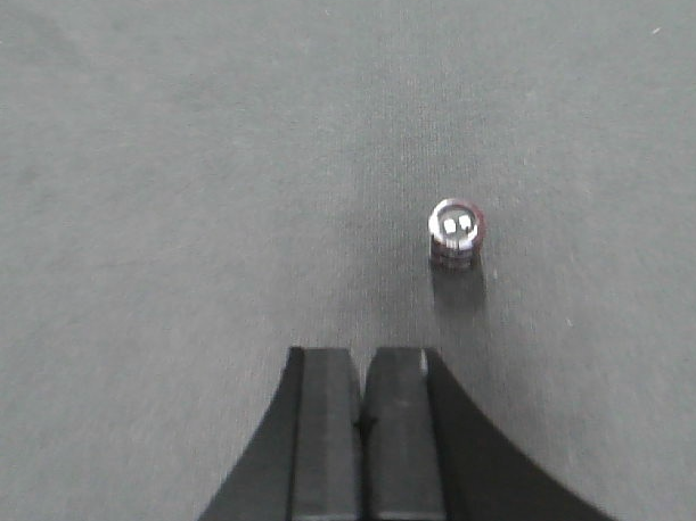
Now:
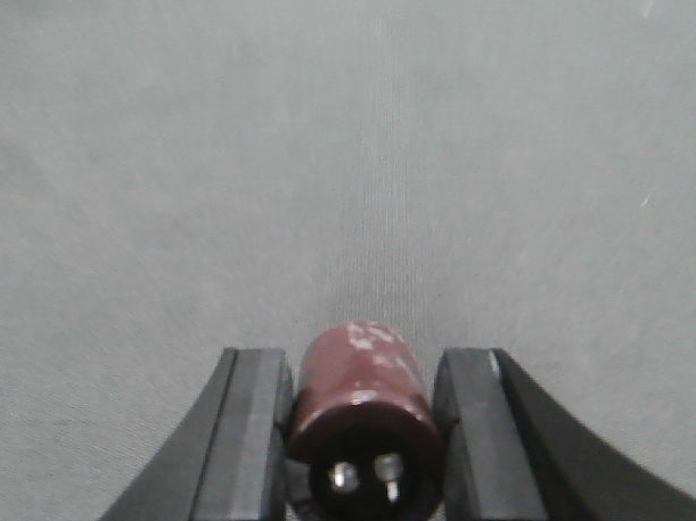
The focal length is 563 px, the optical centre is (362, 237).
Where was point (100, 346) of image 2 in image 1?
[154, 198]
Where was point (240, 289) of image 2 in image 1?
[269, 142]
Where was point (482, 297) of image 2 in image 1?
[492, 135]
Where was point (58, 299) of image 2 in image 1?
[110, 160]
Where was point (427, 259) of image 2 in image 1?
[440, 104]
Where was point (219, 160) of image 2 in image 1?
[235, 19]
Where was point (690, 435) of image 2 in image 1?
[678, 244]
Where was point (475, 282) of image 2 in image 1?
[486, 122]
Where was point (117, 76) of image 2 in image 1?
out of view
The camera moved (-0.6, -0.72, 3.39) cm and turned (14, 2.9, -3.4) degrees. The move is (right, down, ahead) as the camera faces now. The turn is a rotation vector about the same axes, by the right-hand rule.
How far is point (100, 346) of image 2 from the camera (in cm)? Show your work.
Match in image 1: (154, 198)
Lens distortion: small
Corrected for the turn = (154, 198) rotated by (-14, -2.9, 3.4) degrees = (117, 324)
Parallax in y = 324 − 346 = -22 px
Pixels from centre = 324 − 237 = 87 px
Depth = (focal length × move down − pixels from centre × move ahead) / parallax = (563 × (-0.72) − 87 × 3.39) / (-22) = (-405.36 − 294.93) / (-22) = -700.29 / (-22) = 31.8 cm
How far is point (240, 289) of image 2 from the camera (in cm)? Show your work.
Match in image 1: (269, 142)
Lens distortion: small
Corrected for the turn = (269, 142) rotated by (-14, -2.9, 3.4) degrees = (242, 274)
Parallax in y = 274 − 289 = -15 px
Pixels from centre = 274 − 237 = 37 px
Depth = (focal length × move down − pixels from centre × move ahead) / parallax = (563 × (-0.72) − 37 × 3.39) / (-15) = (-405.36 − 125.43) / (-15) = -530.79 / (-15) = 35.4 cm
